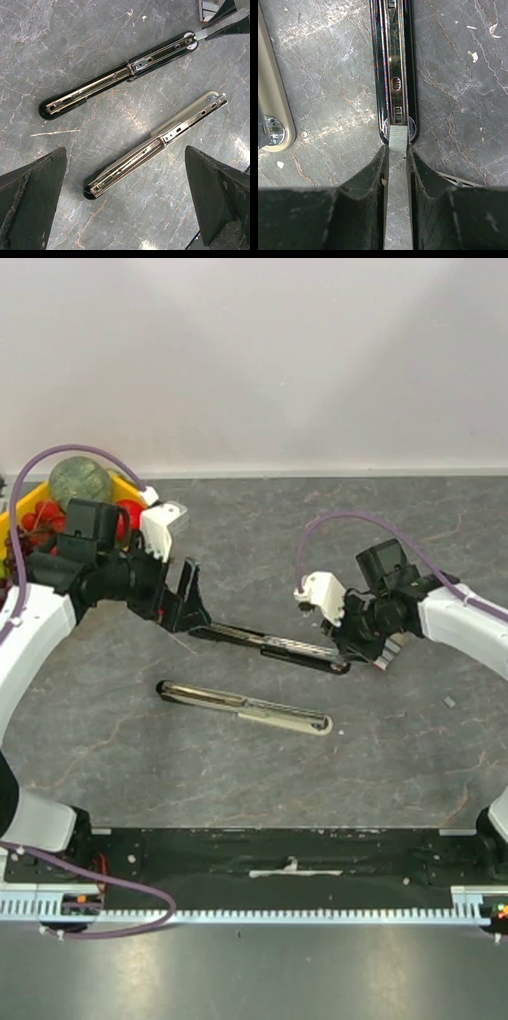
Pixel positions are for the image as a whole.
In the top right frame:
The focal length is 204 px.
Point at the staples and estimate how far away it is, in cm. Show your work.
Pixel: (398, 143)
Endpoints: (397, 151), (399, 125)
Apparent span = sqrt((399 - 397)^2 + (151 - 125)^2) = 26 px
Physical span ≈ 1.8 cm
Depth = focal length * physical span / apparent span = 204 * 1.8 / 26 = 14.1 cm
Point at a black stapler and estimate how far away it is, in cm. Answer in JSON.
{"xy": [395, 68], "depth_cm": 14.6}
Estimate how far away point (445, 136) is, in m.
0.189
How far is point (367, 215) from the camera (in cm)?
5.0
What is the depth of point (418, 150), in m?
0.192
